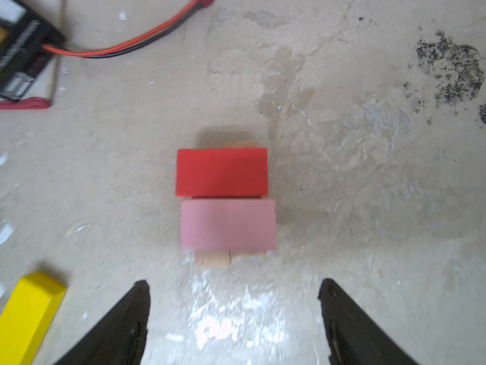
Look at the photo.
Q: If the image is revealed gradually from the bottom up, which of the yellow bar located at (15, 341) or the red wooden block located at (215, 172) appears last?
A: the red wooden block
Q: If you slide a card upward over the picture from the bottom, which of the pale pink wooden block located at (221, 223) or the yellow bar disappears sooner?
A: the yellow bar
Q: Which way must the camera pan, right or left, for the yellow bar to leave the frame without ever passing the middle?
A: right
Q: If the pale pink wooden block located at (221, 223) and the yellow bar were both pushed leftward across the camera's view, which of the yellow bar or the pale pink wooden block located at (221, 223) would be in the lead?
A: the yellow bar
